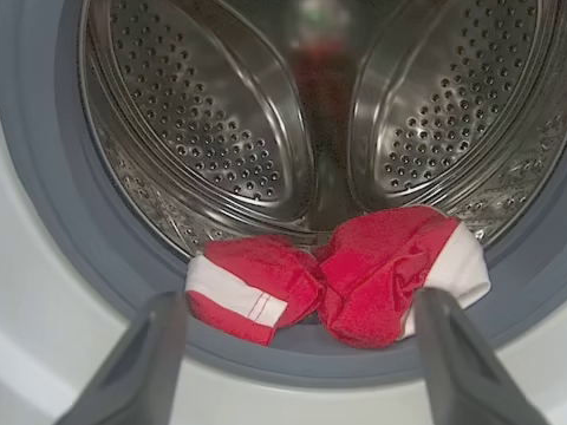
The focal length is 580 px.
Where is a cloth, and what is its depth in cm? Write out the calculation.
Position in the image: (254, 282)
Edges: (191, 261), (315, 308)
Size in the image = sqrt((315 - 191)^2 + (308 - 261)^2) = 133 px
Actual size: about 8.9 cm
Depth = focal length * actual size / size in the image = 580 * 8.9 / 133 = 38.8 cm
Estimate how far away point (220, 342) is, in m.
0.358
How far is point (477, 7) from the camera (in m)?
0.576
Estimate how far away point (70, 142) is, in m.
0.304
